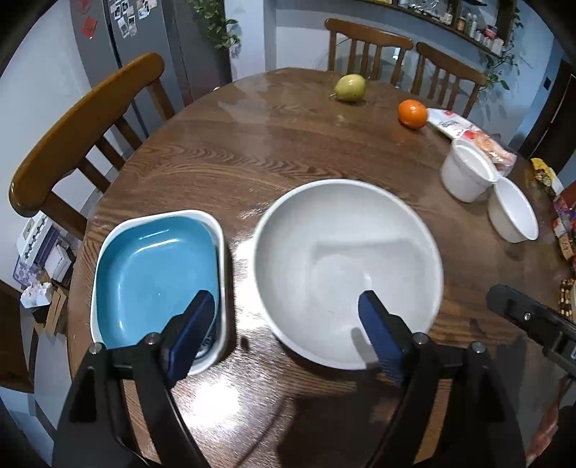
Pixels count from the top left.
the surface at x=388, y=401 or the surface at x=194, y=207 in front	the surface at x=388, y=401
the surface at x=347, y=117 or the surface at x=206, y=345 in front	the surface at x=206, y=345
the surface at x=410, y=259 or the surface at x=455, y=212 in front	the surface at x=410, y=259
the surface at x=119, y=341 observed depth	138 mm
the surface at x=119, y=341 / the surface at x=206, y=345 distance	93 mm
